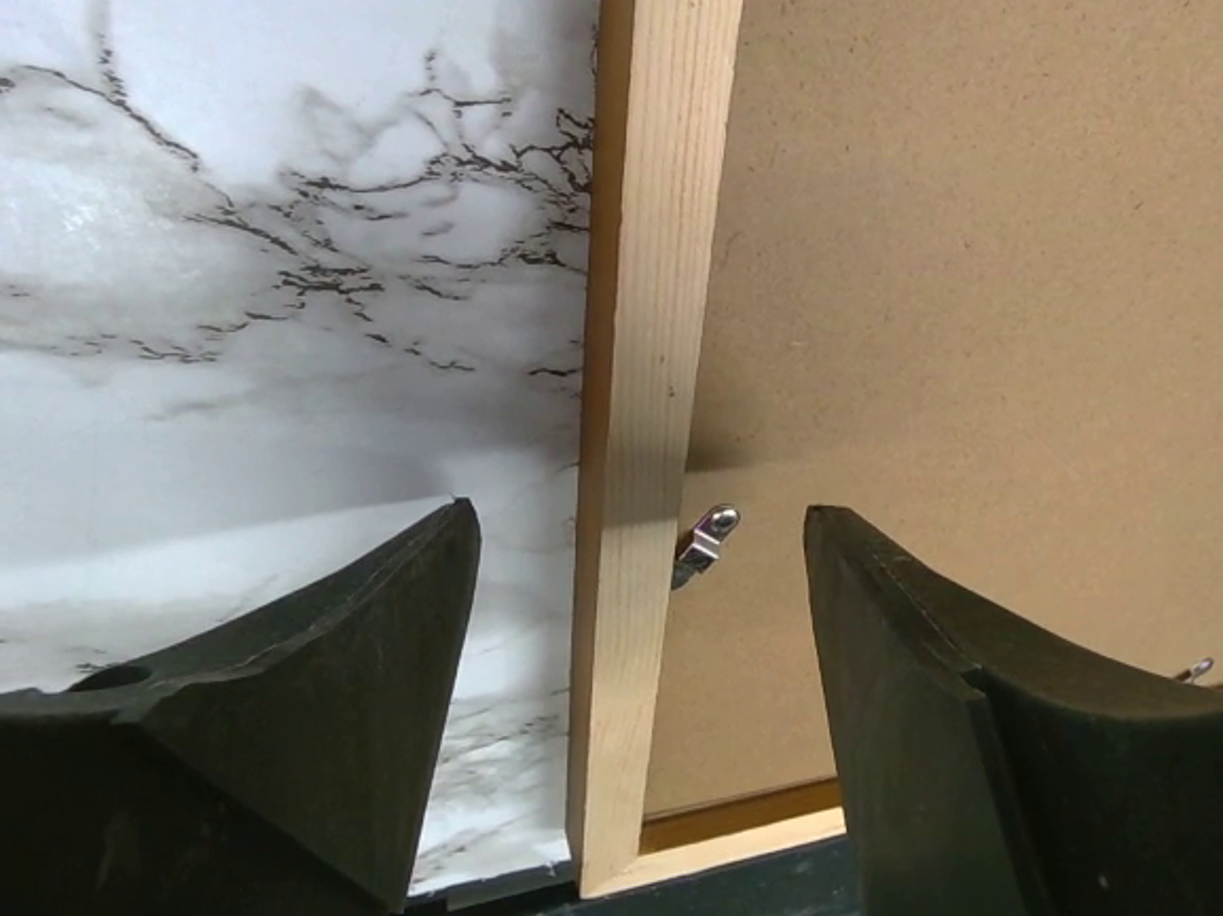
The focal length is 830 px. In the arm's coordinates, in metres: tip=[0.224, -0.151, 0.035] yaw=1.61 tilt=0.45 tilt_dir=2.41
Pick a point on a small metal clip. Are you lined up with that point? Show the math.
Small metal clip: pixel (699, 548)
Spot straight below the gripper: (647, 527)
Offset right in the picture ≈ 0.015 m
Offset up in the picture ≈ -0.021 m
Picture right, in the arm's axes = (cos(yaw), sin(yaw)) = (cos(1.61), sin(1.61)) = (-0.039, 0.999)
Picture up, in the arm's axes = (-sin(yaw), cos(yaw)) = (-0.999, -0.039)
Move = offset right * picture right + offset up * picture up = 0.015 * (-0.039, 0.999) + (-0.021) * (-0.999, -0.039) = (0.020, 0.016) m
Goal = tip + move = (0.224, -0.151) + (0.020, 0.016) = (0.244, -0.135) m
Length of the move = sqrt(0.020^2 + 0.016^2) = 0.026 m
Lined up (within 0.02 m)? 0.026 >= 0.02, so no
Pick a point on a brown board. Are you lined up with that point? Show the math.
Brown board: pixel (1031, 307)
Spot straight below the gripper: (647, 527)
Offset right in the picture ≈ 0.091 m
Offset up in the picture ≈ 0.022 m
Picture right, in the arm's axes = (cos(yaw), sin(yaw)) = (cos(1.61), sin(1.61)) = (-0.039, 0.999)
Picture up, in the arm's axes = (-sin(yaw), cos(yaw)) = (-0.999, -0.039)
Move = offset right * picture right + offset up * picture up = 0.091 * (-0.039, 0.999) + 0.022 * (-0.999, -0.039) = (-0.026, 0.090) m
Goal = tip + move = (0.224, -0.151) + (-0.026, 0.090) = (0.198, -0.061) m
Length of the move = sqrt((-0.026)^2 + 0.090^2) = 0.094 m
Lined up (within 0.02 m)? 0.094 >= 0.02, so no
